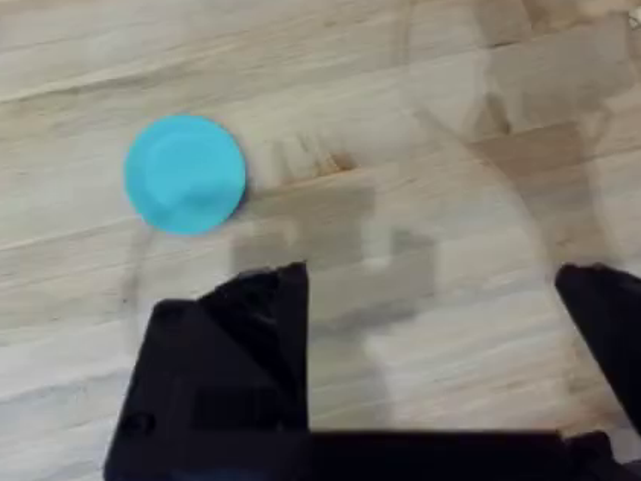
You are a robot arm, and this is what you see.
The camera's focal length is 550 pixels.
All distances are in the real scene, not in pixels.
Q1. Compute the norm of the vector from pixel [448, 248] to pixel [364, 401].
A1. The 3D distance between pixel [448, 248] and pixel [364, 401] comes to 17.5 centimetres.

Q2. How far do you reckon pixel [274, 250] is from the turquoise plate at [184, 174]?
A2. A string stretched from pixel [274, 250] to the turquoise plate at [184, 174] would measure 11.5 centimetres.

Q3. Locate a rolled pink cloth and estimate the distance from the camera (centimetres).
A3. The camera can't see the rolled pink cloth from here.

Q4. Quick one: depth of pixel [114, 191]?
A4. Looking through the camera, pixel [114, 191] is about 53.4 centimetres away.

